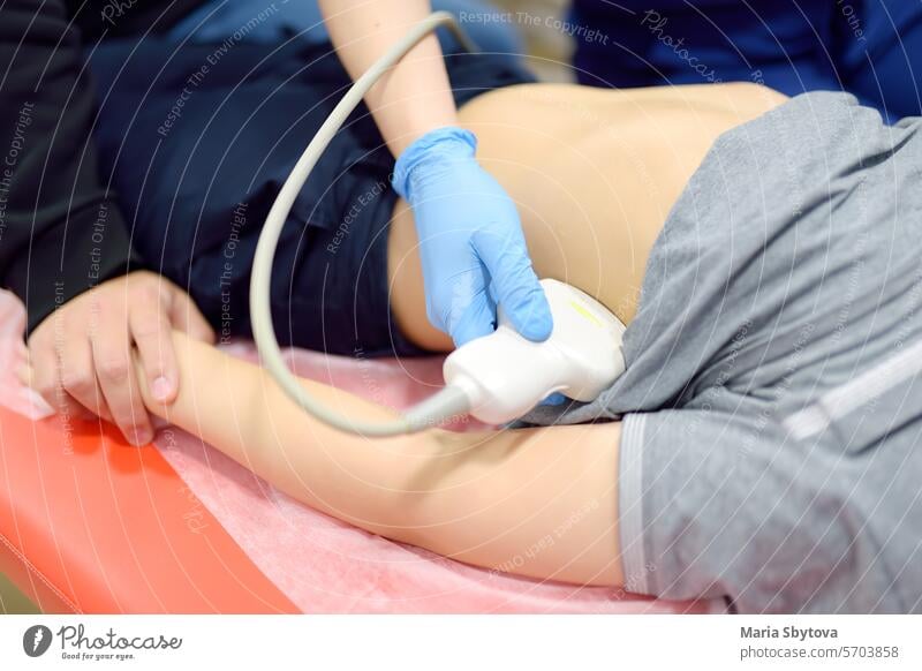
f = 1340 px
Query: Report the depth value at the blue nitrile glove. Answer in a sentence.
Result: The blue nitrile glove lies at roughly 983 mm from the camera.
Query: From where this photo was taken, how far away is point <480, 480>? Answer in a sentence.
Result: From the viewpoint of this photo, point <480, 480> is 949 mm away.
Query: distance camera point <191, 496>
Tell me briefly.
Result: The range from the camera to point <191, 496> is 1023 mm.
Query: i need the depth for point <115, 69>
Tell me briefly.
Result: The depth of point <115, 69> is 1105 mm.
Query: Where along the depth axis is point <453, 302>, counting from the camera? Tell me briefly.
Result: The z-distance from the camera to point <453, 302> is 985 mm.
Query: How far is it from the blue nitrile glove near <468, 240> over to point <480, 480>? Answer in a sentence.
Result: The vector from the blue nitrile glove near <468, 240> to point <480, 480> has a length of 176 mm.
